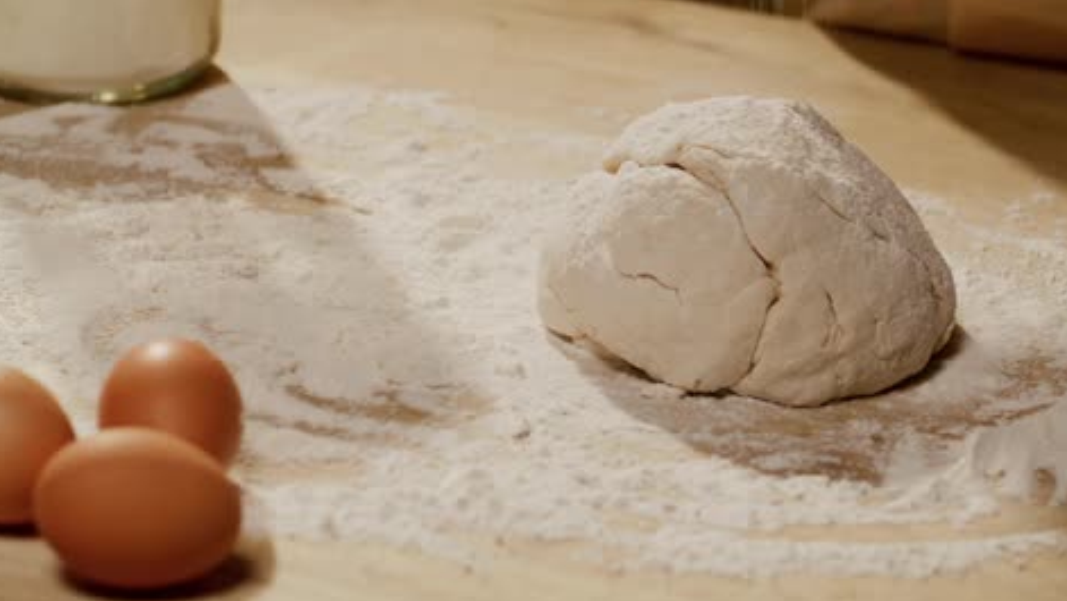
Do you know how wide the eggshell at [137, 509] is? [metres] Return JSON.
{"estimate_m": 0.044}

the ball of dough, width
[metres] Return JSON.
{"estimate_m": 0.132}

